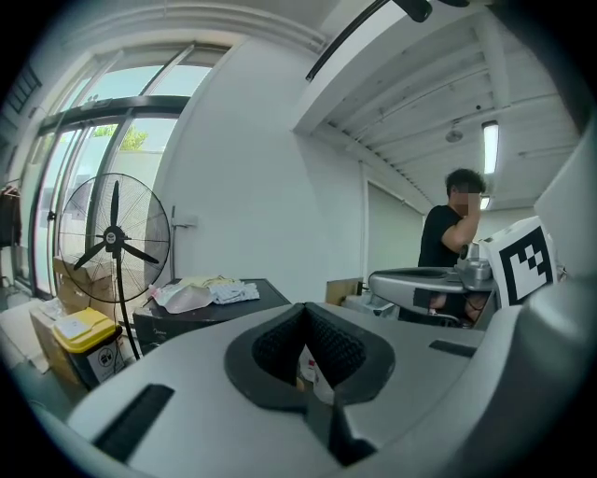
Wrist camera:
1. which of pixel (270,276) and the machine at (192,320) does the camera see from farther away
Between pixel (270,276) and the machine at (192,320), the one lying at greater depth is pixel (270,276).
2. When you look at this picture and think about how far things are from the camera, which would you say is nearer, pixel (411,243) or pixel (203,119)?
Out of pixel (411,243) and pixel (203,119), closest to the camera is pixel (203,119).
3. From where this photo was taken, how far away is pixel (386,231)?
Pixel (386,231) appears at a camera distance of 2.40 m.
